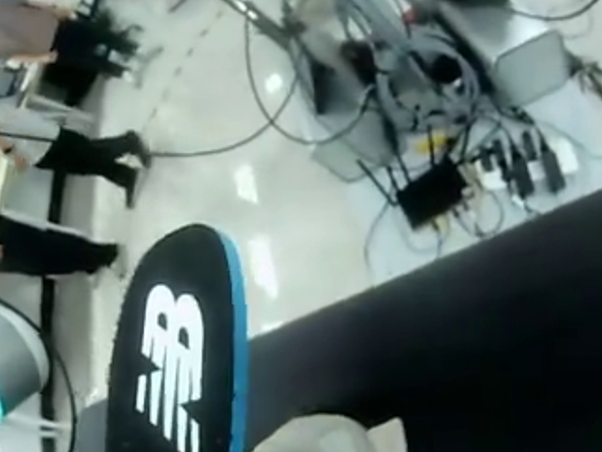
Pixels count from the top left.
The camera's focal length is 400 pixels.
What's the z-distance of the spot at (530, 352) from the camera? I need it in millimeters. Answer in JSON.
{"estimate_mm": 252}
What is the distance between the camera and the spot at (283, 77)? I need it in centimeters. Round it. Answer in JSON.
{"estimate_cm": 177}
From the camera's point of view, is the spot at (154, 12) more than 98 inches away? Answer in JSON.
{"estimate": true}
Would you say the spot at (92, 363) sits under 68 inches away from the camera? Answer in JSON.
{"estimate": false}
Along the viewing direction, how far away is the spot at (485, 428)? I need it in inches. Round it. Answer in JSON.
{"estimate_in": 10}
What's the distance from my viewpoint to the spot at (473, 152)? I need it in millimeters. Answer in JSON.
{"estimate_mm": 978}
